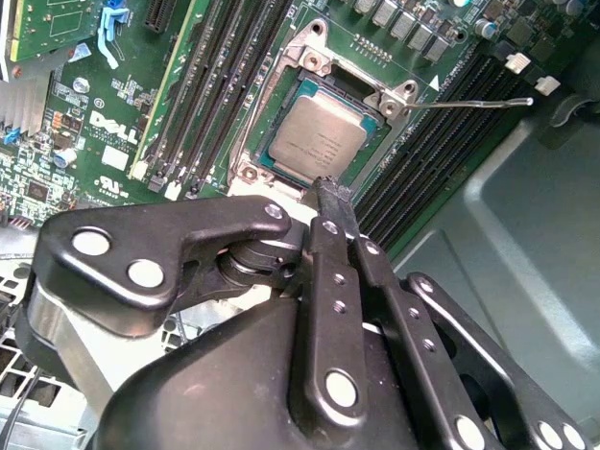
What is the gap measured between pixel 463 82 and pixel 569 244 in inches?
3.63

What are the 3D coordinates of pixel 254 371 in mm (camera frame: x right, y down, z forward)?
(-8, 25, 64)

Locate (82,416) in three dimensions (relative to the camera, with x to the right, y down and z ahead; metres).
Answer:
(-0.132, 0.116, 0.227)

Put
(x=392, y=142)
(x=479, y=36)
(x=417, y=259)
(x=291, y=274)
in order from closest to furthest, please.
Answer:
(x=291, y=274) → (x=479, y=36) → (x=392, y=142) → (x=417, y=259)

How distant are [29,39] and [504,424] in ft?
0.585

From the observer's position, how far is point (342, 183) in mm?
227

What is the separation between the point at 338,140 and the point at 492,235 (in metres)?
0.094

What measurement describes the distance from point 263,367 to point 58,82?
0.200 meters

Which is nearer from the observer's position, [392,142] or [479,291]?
[479,291]

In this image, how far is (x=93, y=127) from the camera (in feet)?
0.679

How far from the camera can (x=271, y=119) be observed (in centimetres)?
20.5

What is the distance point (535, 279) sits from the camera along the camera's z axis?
16.3 cm

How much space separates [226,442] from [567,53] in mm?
228

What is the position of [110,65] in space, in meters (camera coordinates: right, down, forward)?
(-0.087, -0.073, 0.172)

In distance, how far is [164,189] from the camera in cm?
22.2

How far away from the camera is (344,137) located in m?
0.202

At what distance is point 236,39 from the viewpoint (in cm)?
18.1

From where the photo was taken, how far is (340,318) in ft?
0.258

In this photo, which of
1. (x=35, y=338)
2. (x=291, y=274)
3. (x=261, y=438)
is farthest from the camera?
(x=291, y=274)

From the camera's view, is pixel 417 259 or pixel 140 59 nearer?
pixel 140 59

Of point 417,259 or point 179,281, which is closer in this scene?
point 179,281

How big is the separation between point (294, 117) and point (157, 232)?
0.434 feet

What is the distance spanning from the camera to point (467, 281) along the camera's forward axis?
19.5cm
